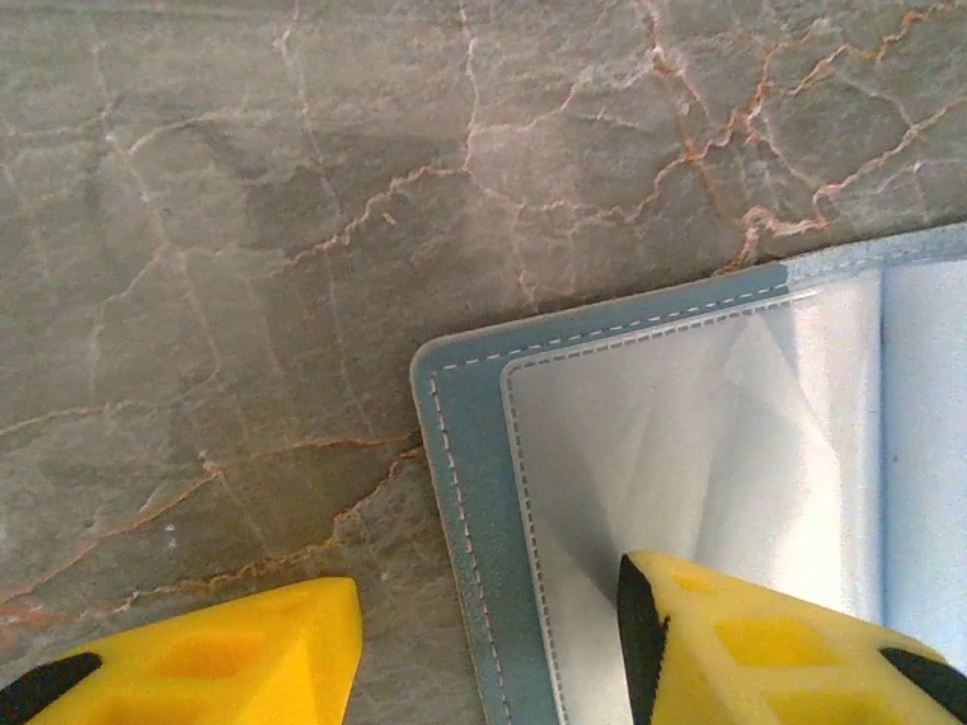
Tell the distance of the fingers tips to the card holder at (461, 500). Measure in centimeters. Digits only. 1.4
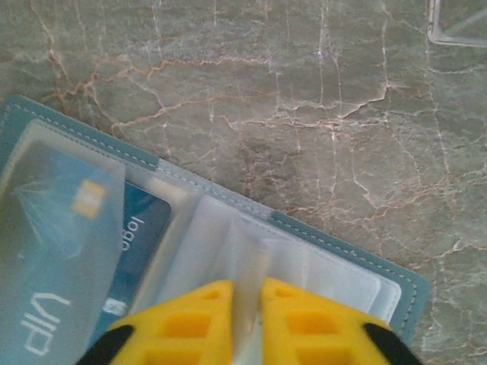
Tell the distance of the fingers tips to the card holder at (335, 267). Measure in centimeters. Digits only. 3.1
